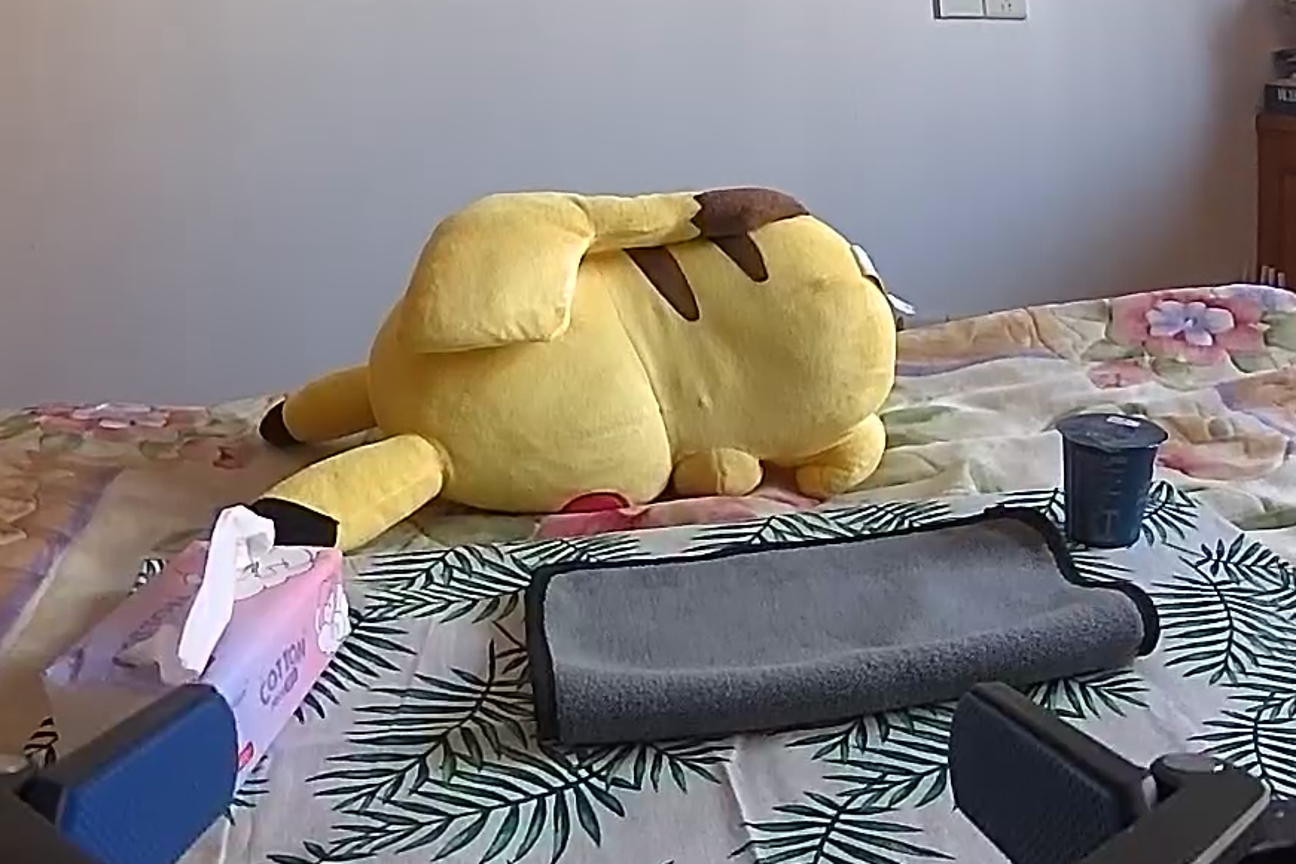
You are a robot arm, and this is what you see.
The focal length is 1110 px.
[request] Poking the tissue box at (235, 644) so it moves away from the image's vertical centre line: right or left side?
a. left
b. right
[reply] b
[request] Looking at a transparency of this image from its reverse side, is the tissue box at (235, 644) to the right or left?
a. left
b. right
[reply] b
